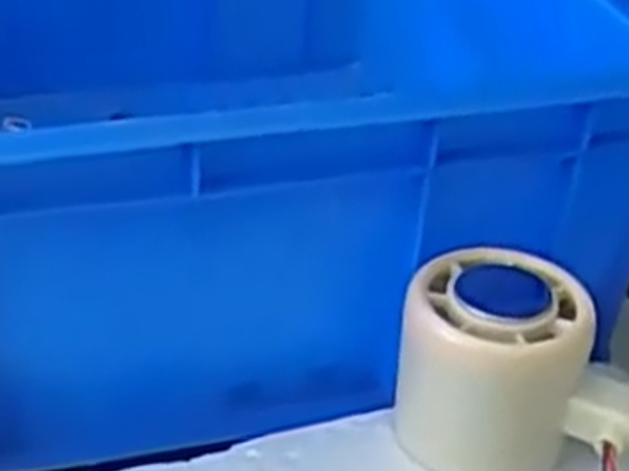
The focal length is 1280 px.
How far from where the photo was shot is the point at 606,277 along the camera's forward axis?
45.1 cm

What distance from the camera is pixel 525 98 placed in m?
0.381

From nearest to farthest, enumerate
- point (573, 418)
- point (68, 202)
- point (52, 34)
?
point (68, 202) < point (573, 418) < point (52, 34)

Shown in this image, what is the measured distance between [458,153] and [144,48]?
0.322 meters

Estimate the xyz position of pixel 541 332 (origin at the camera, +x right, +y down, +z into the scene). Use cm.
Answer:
(6.5, 2.8, 37.8)

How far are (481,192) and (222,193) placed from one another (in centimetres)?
8.7

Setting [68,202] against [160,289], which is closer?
[68,202]

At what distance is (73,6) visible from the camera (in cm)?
61.6

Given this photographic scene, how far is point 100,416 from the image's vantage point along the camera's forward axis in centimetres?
41.4

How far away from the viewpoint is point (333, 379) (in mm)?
440

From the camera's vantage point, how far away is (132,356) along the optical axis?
1.337ft

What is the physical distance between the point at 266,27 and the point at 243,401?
0.284 metres

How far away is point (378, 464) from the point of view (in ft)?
1.331

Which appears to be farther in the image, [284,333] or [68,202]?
[284,333]

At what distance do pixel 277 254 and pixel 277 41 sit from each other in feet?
0.971

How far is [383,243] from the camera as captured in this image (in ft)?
1.343

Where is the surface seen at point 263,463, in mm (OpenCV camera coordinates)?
(-16, 72, 406)

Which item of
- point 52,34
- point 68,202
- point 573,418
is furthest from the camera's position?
point 52,34

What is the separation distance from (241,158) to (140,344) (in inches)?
3.08

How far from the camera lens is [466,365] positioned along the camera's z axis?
38.1 cm

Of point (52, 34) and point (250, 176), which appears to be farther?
point (52, 34)

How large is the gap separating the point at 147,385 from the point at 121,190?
87mm

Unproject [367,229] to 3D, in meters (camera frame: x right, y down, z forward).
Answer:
(0.016, -0.002, 0.402)
